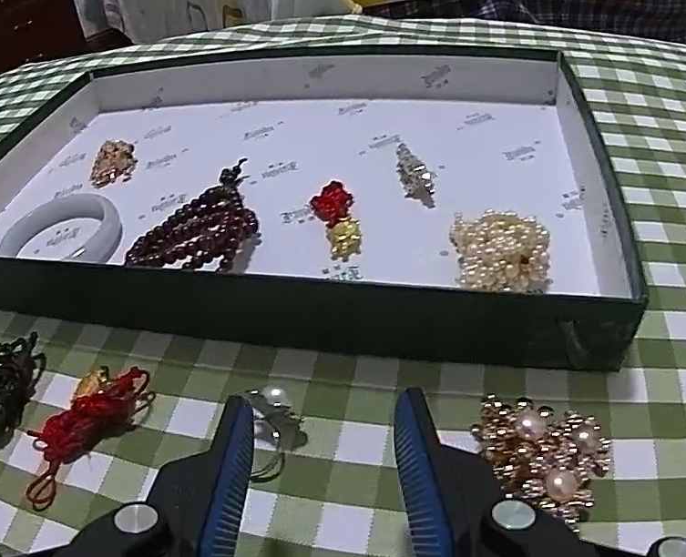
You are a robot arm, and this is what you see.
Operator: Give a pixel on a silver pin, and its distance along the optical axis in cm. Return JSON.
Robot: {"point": [414, 171], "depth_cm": 26.1}
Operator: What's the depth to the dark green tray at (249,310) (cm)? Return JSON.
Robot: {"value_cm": 18.6}
